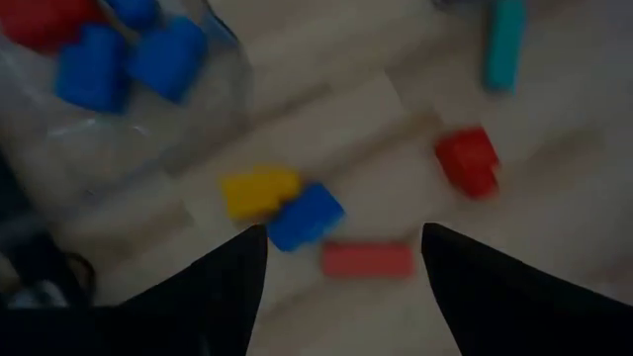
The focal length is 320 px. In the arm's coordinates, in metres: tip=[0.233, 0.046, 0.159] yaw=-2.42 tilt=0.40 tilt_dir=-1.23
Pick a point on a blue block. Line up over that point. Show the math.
Blue block: pixel (307, 219)
Where the gripper would land: (306, 209)
Error right in the image ≈ 0.001 m
Error up in the image ≈ -0.008 m
Image right, in the arm's axes = (cos(yaw), sin(yaw)) = (cos(-2.42), sin(-2.42)) = (-0.751, -0.661)
Image up, in the arm's axes = (-sin(yaw), cos(yaw)) = (0.661, -0.751)
Move = error right × image right + error up × image up = 0.001 × (-0.751, -0.661) + (-0.008) × (0.661, -0.751) = (-0.006, 0.005) m
Target = tip + move = (0.233, 0.046) + (-0.006, 0.005) = (0.227, 0.051) m
Distance to move = √((-0.006)² + 0.005²) = 0.008 m
Lined up already (within 0.02 m)? 0.008 < 0.02, so yes
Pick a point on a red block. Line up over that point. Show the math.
Red block: pixel (352, 260)
Where the gripper would land: (306, 209)
Error right in the image ≈ 0.040 m
Error up in the image ≈ -0.043 m
Image right, in the arm's axes = (cos(yaw), sin(yaw)) = (cos(-2.42), sin(-2.42)) = (-0.751, -0.661)
Image up, in the arm's axes = (-sin(yaw), cos(yaw)) = (0.661, -0.751)
Move = error right × image right + error up × image up = 0.040 × (-0.751, -0.661) + (-0.043) × (0.661, -0.751) = (-0.058, 0.006) m
Target = tip + move = (0.233, 0.046) + (-0.058, 0.006) = (0.175, 0.052) m
Distance to move = √((-0.058)² + 0.006²) = 0.058 m
Lined up already (within 0.02 m)? 0.058 ≥ 0.02, so no
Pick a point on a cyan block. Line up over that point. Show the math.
Cyan block: pixel (508, 16)
Where the gripper would land: (306, 209)
Error right in the image ≈ 0.178 m
Error up in the image ≈ 0.163 m
Image right, in the arm's axes = (cos(yaw), sin(yaw)) = (cos(-2.42), sin(-2.42)) = (-0.751, -0.661)
Image up, in the arm's axes = (-sin(yaw), cos(yaw)) = (0.661, -0.751)
Move = error right × image right + error up × image up = 0.178 × (-0.751, -0.661) + 0.163 × (0.661, -0.751) = (-0.026, -0.240) m
Target = tip + move = (0.233, 0.046) + (-0.026, -0.240) = (0.207, -0.194) m
Distance to move = √((-0.026)² + (-0.240)²) = 0.241 m
Lined up already (within 0.02 m)? 0.241 ≥ 0.02, so no
